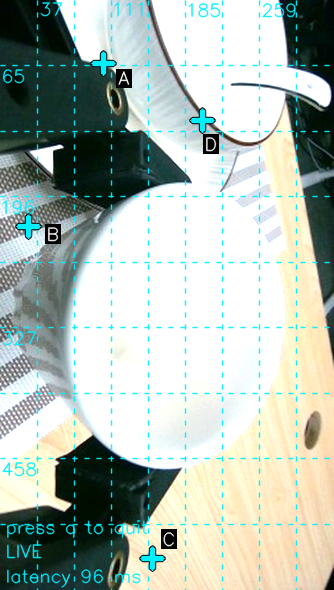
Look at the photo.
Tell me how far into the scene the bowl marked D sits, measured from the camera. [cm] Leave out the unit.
13.9
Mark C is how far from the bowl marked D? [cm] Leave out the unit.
29.7
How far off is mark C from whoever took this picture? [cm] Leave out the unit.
22.8
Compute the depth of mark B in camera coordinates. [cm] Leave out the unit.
16.3
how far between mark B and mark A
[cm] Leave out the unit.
8.9
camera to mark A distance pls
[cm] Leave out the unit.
14.5
